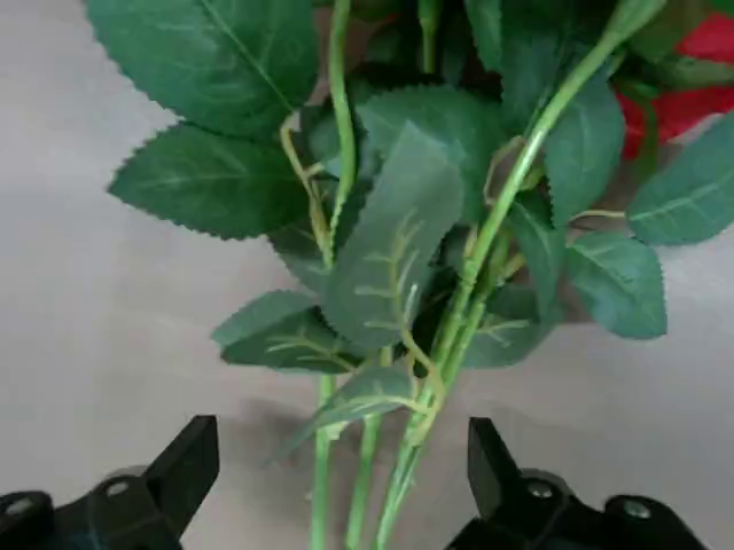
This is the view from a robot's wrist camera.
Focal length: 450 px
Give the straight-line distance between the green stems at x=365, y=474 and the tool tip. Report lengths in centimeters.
3.1 centimeters
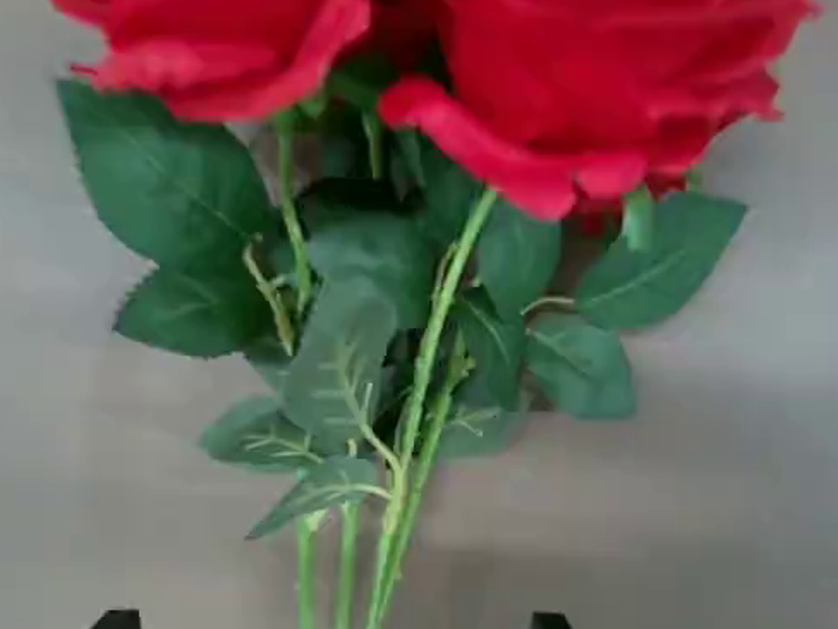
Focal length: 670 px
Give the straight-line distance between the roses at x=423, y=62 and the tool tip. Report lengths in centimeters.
13.2 centimeters
